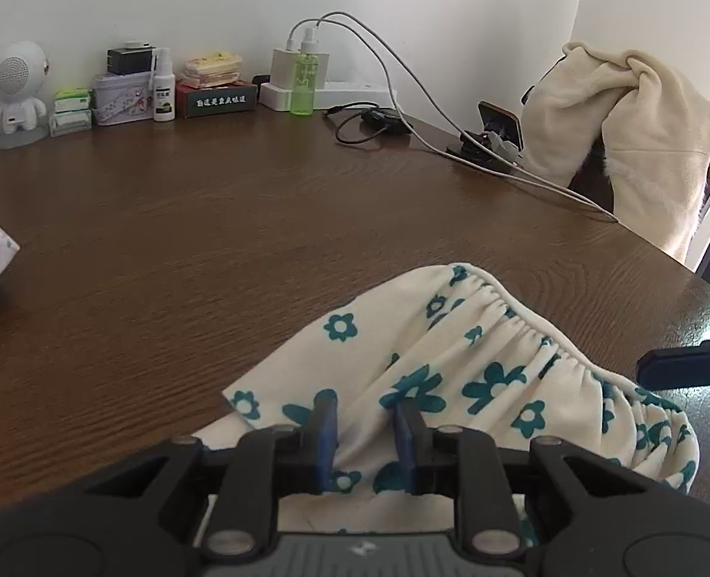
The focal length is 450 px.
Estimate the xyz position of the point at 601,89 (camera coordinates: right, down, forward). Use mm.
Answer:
(476, -394, 723)

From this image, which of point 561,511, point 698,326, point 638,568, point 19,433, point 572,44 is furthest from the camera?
point 572,44

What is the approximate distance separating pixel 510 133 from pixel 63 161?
21.42 inches

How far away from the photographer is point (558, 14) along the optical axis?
3.187ft

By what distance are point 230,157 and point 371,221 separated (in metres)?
0.178

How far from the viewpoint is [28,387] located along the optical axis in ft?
0.557

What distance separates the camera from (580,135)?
2.559ft

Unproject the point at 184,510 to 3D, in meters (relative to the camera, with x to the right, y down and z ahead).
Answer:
(-0.032, 0.041, 0.073)

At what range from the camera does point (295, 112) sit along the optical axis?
0.593 meters

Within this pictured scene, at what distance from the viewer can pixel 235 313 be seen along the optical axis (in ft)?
0.785

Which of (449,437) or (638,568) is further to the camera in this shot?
(449,437)

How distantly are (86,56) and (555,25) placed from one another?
112.0cm

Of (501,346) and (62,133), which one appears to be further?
(62,133)

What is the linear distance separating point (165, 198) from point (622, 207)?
734 millimetres

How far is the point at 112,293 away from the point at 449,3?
0.865m

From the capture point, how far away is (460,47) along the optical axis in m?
0.863

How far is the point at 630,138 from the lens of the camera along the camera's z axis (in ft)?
2.197

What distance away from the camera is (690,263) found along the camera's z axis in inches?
38.12

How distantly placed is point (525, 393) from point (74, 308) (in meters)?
0.232

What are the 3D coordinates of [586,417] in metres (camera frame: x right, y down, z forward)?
(0.084, 0.046, 0.143)

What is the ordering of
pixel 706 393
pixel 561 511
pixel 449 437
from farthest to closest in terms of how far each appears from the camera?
pixel 706 393 > pixel 449 437 > pixel 561 511

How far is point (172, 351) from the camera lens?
0.208 m
